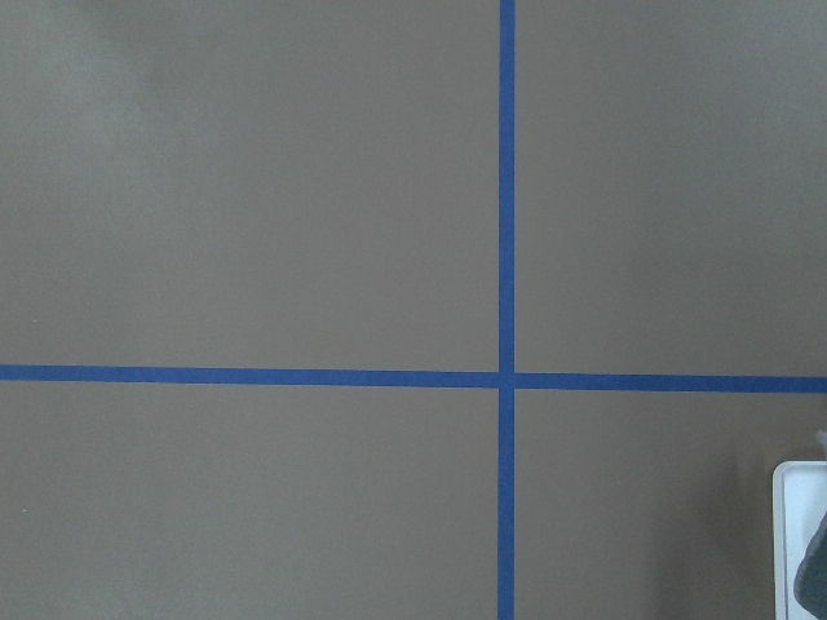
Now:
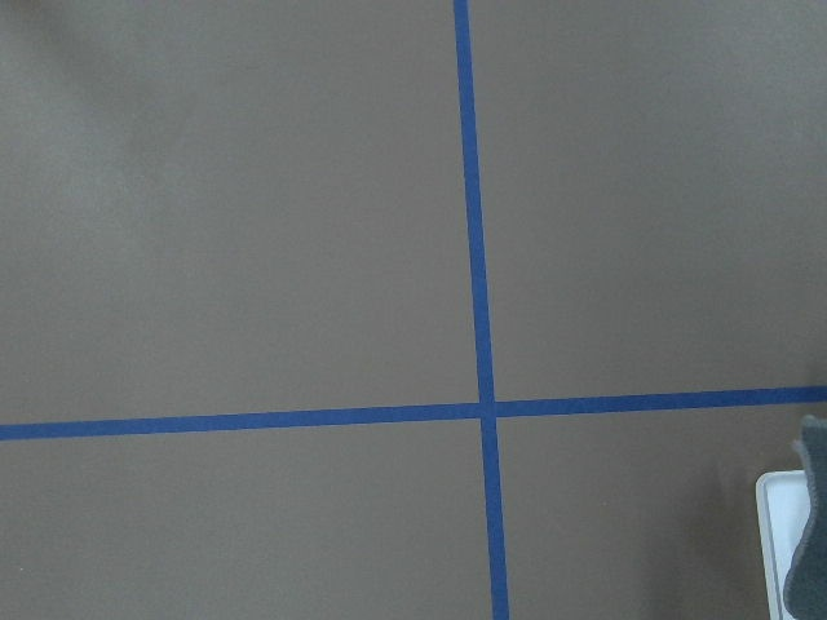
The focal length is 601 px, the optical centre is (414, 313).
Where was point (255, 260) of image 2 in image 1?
[275, 210]
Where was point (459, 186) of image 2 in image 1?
[492, 147]
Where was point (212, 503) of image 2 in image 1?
[219, 456]
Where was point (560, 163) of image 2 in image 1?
[599, 129]
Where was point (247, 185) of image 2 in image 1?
[270, 131]
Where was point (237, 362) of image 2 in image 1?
[251, 315]
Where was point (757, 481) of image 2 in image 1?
[775, 469]
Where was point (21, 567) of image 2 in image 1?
[22, 509]
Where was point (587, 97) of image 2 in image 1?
[633, 61]
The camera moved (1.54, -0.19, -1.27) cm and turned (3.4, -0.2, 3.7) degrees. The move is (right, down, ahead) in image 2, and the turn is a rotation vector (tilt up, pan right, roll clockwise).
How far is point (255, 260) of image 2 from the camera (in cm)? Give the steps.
Match in image 1: (275, 210)
Lens distortion: small
Without the rotation = (275, 210) rotated by (-3.4, 0.2, -3.7) degrees = (273, 255)
Parallax in x = 273 - 255 = 18 px
Pixels from centre = 273 - 414 = -141 px
Depth = (focal length * move right - pixels from centre * move ahead) / parallax = (601 * 1.54 - (-141) * (-1.27)) / 18 = (925.54 - 179.07) / 18 = 746.47 / 18 = 41.5 cm
